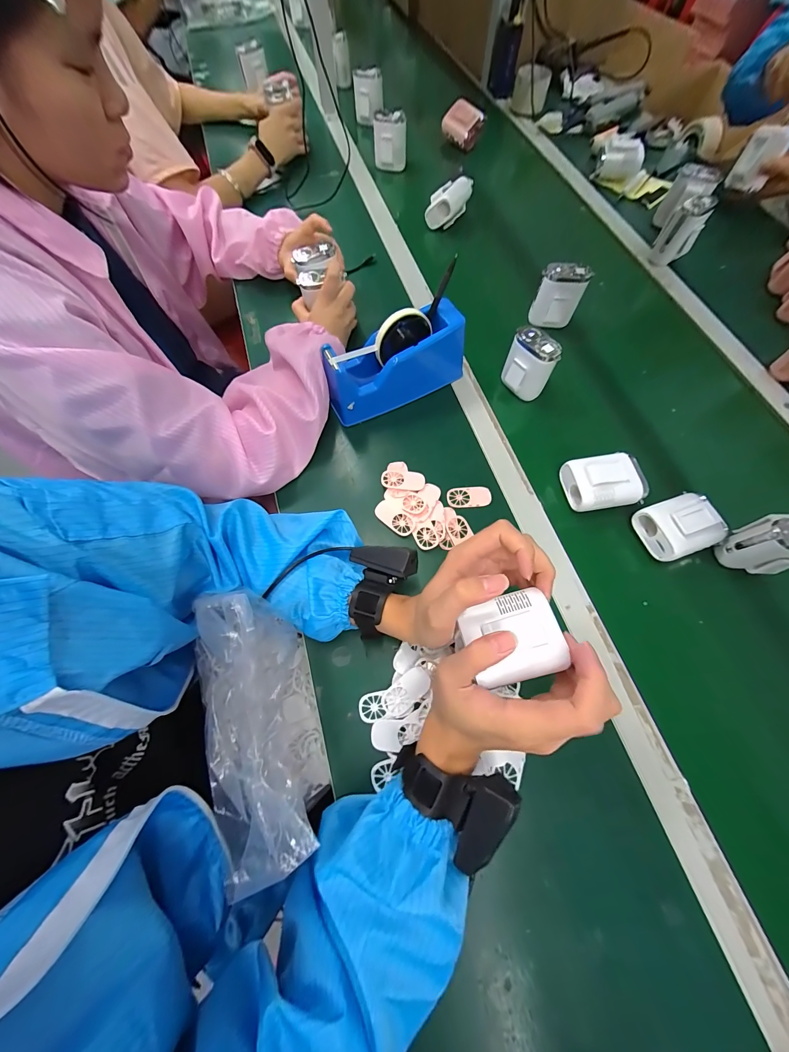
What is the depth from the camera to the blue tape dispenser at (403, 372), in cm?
48.1
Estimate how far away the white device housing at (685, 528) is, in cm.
40.9
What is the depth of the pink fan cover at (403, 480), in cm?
45.7
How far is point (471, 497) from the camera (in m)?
0.450
